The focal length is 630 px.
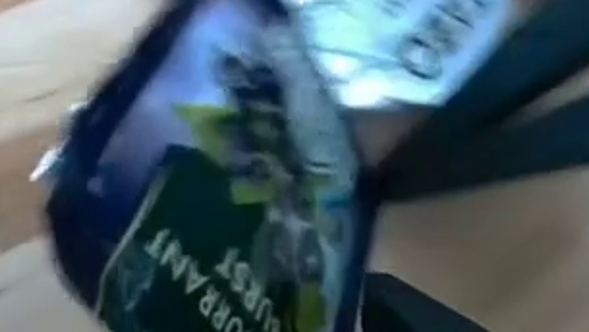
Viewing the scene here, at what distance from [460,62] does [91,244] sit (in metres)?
0.107

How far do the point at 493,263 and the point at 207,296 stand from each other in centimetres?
8.6

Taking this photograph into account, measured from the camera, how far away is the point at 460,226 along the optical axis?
0.139m

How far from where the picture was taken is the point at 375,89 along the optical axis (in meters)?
0.137

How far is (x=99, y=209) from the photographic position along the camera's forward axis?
0.067m

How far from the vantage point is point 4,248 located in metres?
0.106

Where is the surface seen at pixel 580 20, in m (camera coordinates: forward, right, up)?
(0.116, 0.050, 0.026)

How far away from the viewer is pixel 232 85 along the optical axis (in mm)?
85

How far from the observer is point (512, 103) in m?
0.122

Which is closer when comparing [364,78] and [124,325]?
[124,325]

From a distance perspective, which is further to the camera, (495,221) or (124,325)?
(495,221)

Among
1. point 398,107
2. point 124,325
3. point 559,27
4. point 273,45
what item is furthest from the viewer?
point 398,107

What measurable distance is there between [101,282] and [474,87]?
8.5 centimetres

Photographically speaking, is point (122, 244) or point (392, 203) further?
point (392, 203)

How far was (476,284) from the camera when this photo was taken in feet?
0.445

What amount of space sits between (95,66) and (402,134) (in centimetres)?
6.6

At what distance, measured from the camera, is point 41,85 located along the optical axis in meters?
0.117

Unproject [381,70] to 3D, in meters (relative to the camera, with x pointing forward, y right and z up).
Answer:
(0.139, 0.019, 0.021)

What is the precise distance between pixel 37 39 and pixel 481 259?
0.336 feet

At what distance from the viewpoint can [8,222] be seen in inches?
4.24

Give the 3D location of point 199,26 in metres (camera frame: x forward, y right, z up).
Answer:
(0.086, -0.013, 0.019)

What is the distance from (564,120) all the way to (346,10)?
0.169ft

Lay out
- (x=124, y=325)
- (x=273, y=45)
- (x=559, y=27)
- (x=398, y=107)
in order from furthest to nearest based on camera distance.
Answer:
(x=398, y=107), (x=559, y=27), (x=273, y=45), (x=124, y=325)
